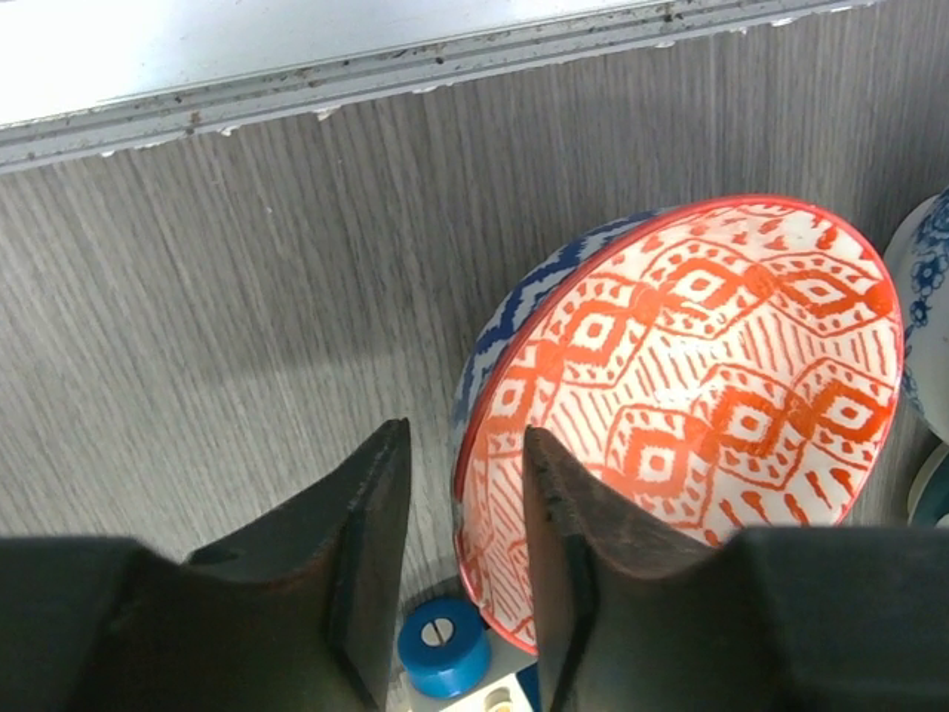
Are my finger tips less than 0.12 metres off from the red patterned bowl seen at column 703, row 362? Return a boolean.
True
